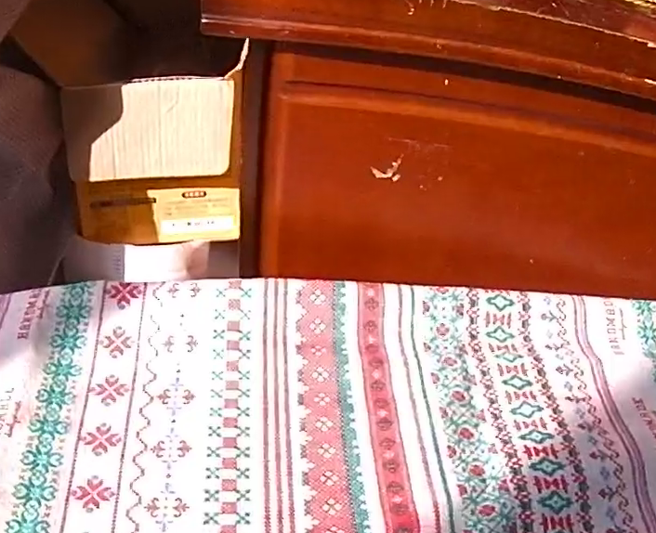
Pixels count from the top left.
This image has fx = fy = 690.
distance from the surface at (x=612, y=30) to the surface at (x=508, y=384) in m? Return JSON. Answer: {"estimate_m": 0.181}
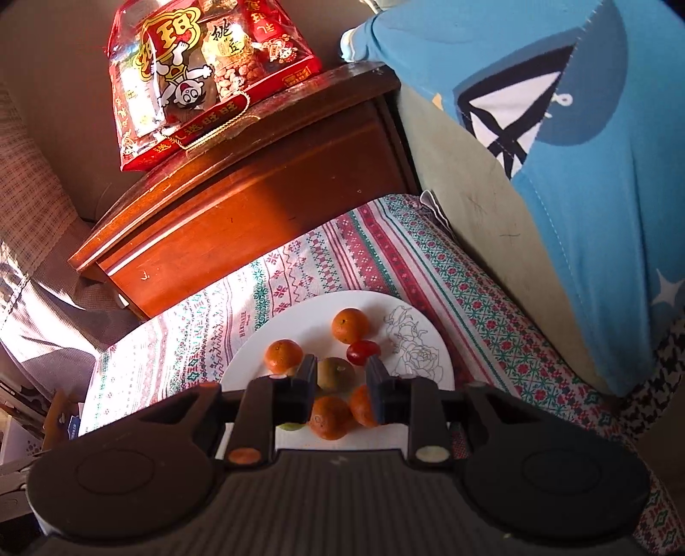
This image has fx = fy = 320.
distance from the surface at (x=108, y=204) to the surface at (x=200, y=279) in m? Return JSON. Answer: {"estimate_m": 0.567}
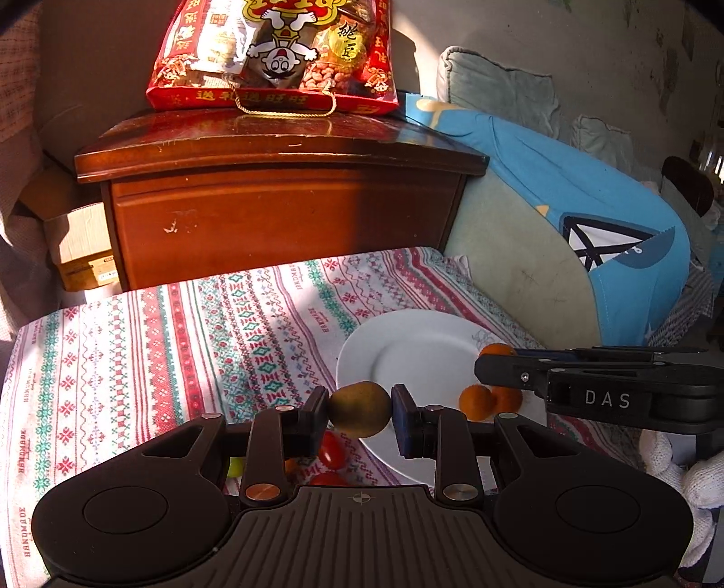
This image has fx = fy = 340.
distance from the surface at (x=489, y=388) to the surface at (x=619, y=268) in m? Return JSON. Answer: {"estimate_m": 0.191}
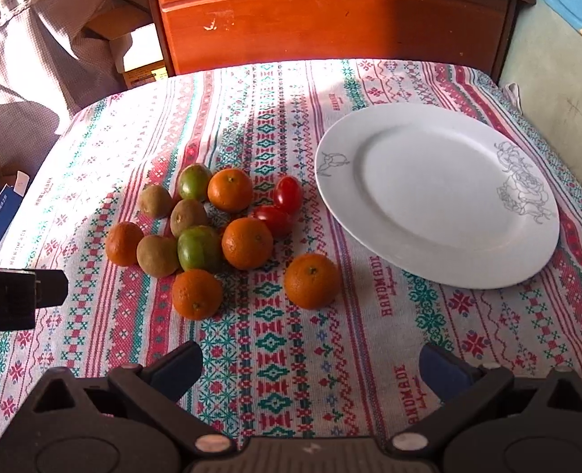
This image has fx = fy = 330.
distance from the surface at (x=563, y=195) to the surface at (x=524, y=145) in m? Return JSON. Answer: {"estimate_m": 0.074}
